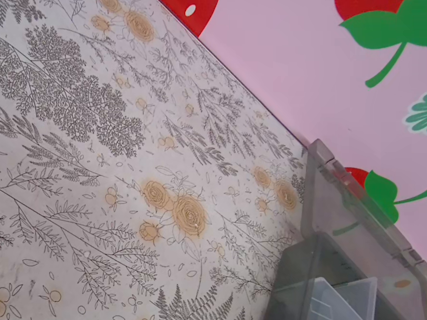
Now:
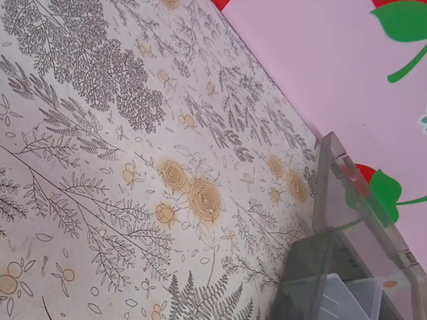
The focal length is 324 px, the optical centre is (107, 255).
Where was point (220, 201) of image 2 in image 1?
[205, 215]
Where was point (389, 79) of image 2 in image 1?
[367, 84]
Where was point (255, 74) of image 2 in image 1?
[234, 92]
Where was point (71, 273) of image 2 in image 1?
[57, 294]
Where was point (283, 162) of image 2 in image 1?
[269, 172]
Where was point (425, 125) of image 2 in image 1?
[410, 124]
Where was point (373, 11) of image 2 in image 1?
[342, 24]
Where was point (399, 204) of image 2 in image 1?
[397, 204]
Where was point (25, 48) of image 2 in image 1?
[7, 93]
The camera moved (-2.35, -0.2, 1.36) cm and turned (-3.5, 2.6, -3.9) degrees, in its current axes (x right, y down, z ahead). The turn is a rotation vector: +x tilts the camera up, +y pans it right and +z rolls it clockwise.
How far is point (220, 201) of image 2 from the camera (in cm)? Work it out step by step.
In image 1: (205, 215)
Lens distortion: small
Corrected for the turn = (205, 215) rotated by (3.5, -2.6, 3.9) degrees = (193, 202)
Shift in x = 193 - 220 = -27 px
Pixels from centre = 193 - 107 = 86 px
Depth = (focal length · move right - pixels from centre · move ahead) / shift = (324 · (-2.35) - 86 · 1.36) / (-27) = (-761.4 - 116.96) / (-27) = -878.36 / (-27) = 32.5 cm
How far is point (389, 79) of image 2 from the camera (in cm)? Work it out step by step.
In image 1: (367, 84)
Lens distortion: small, but non-square pixels can throw off triangulation
Depth ≈ 40.6 cm
